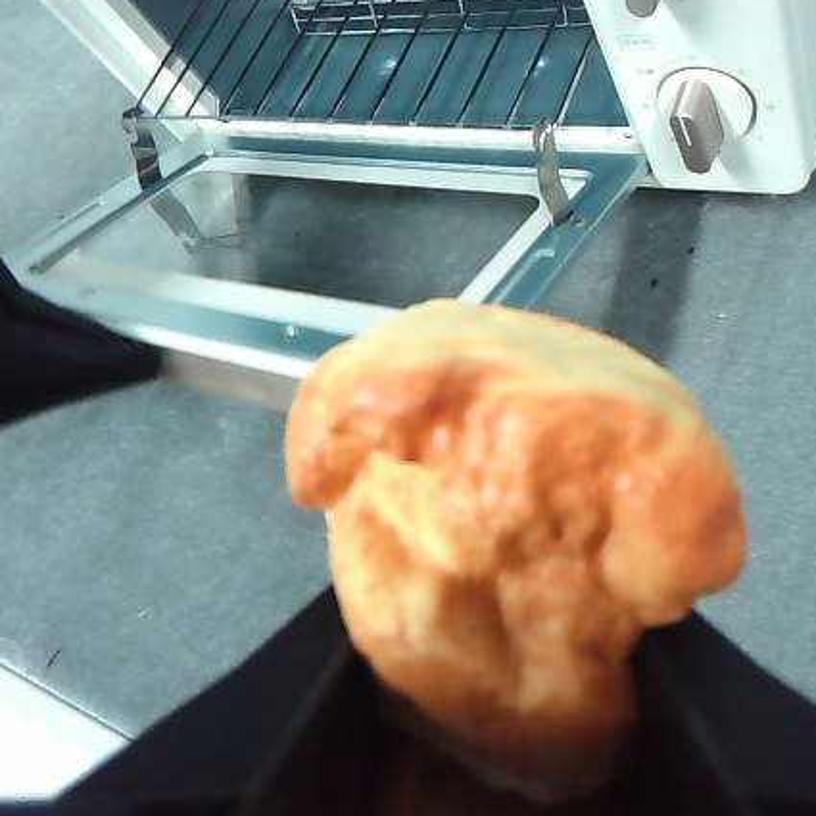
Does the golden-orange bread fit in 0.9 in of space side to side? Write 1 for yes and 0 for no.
0
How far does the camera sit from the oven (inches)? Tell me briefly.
The oven sits about 10.9 in away.
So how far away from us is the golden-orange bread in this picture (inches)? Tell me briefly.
The camera is 3.1 in from the golden-orange bread.
